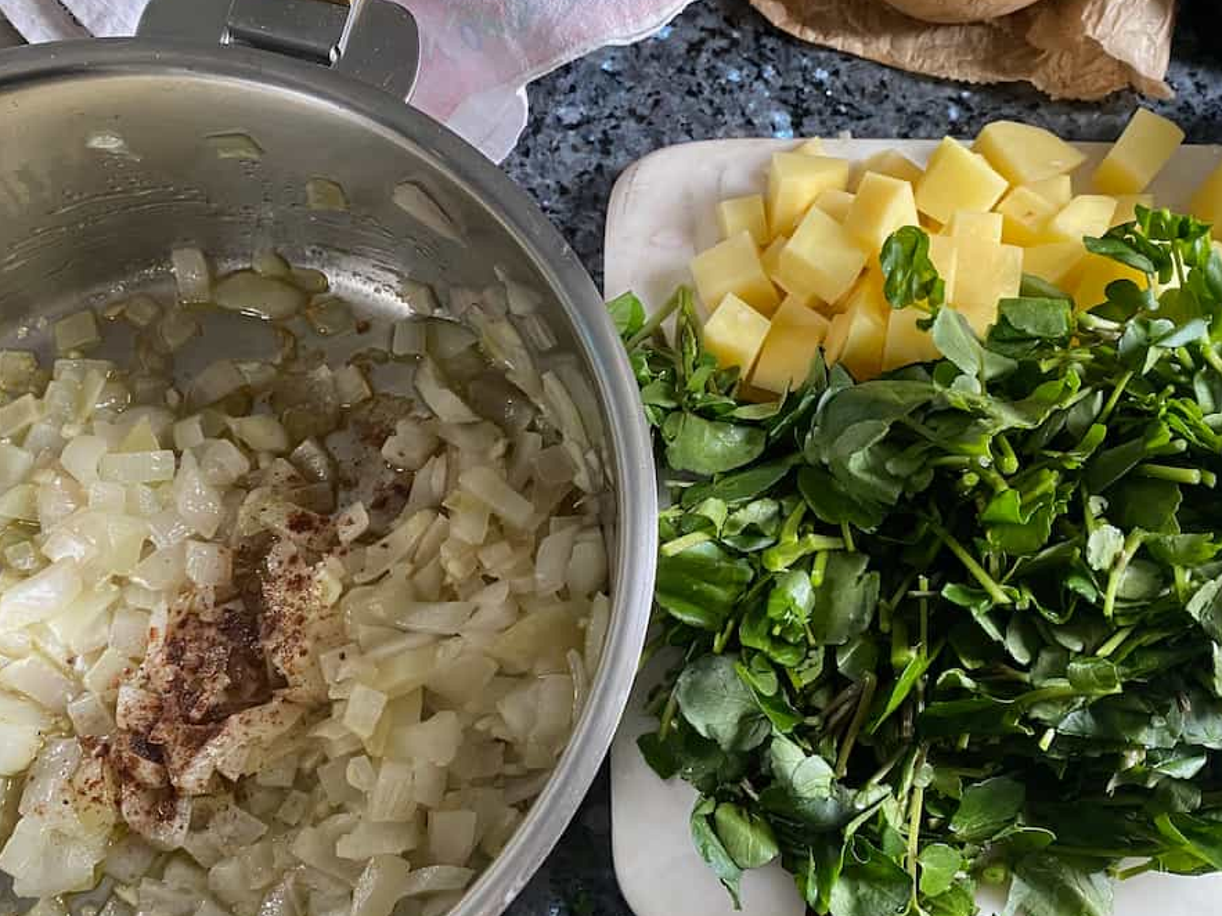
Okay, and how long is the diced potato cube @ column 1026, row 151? 3.4 cm
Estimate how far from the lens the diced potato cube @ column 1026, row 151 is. 55.0 cm
